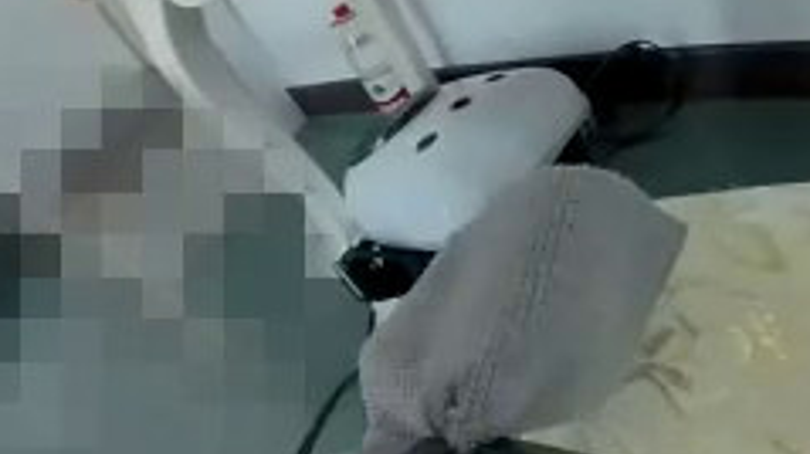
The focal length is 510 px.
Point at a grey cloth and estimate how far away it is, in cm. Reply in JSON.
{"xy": [520, 330], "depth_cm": 11.6}
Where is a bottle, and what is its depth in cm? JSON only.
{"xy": [371, 59], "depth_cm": 96.2}
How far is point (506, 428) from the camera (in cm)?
10.9
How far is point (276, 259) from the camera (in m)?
0.978
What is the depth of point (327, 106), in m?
1.310
